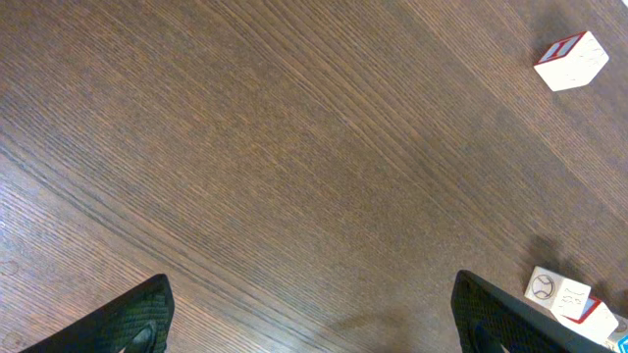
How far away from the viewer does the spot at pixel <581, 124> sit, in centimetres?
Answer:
29.2
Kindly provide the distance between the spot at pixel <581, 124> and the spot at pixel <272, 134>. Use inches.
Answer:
11.2
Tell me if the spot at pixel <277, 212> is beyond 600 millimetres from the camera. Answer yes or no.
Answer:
No
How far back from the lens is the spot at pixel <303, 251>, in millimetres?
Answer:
250
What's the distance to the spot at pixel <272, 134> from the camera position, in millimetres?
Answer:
238
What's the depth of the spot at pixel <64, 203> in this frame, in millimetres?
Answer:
214
